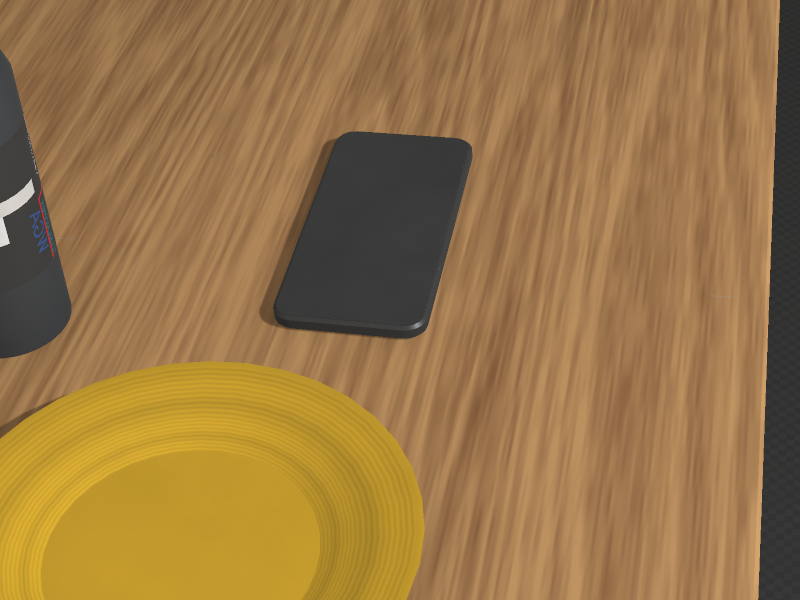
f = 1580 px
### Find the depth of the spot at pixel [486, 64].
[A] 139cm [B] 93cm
B

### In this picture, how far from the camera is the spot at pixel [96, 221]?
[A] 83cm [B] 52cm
A

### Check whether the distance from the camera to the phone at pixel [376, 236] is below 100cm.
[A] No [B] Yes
B

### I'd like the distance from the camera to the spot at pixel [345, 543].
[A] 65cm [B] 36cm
A

